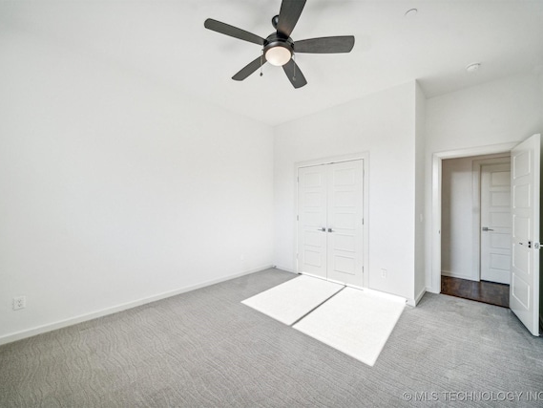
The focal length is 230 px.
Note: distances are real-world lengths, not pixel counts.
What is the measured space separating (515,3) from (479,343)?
2994 mm

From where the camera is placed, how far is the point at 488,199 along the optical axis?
4.09 m

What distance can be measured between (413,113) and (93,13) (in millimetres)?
3657

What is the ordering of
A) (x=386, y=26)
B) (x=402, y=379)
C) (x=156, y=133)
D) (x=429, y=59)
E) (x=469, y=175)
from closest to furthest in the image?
1. (x=402, y=379)
2. (x=386, y=26)
3. (x=429, y=59)
4. (x=156, y=133)
5. (x=469, y=175)

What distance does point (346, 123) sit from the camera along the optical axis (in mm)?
3812

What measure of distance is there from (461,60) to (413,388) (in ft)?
11.0

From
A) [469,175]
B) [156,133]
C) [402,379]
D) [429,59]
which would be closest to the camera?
[402,379]

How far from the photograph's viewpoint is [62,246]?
254cm

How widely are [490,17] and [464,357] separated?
2.99m

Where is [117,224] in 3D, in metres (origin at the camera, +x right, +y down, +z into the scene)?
(-1.91, 0.25, 2.91)

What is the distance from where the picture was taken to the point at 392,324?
261 centimetres

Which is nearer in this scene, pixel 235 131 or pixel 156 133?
pixel 156 133

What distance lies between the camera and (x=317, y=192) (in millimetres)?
4226

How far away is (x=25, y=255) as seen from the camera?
2343 millimetres

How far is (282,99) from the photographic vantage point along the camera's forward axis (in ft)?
12.3

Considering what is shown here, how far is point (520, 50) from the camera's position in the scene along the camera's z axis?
98.2 inches

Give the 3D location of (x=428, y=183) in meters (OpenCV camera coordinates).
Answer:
(2.38, -0.30, 3.57)

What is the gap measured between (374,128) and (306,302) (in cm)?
269

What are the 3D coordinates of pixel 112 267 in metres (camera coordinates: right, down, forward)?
(-1.96, 0.77, 2.88)

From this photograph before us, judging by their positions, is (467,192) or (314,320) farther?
(467,192)

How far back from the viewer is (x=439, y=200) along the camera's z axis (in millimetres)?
3559

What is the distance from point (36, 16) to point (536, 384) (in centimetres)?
513

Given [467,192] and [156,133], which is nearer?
[156,133]
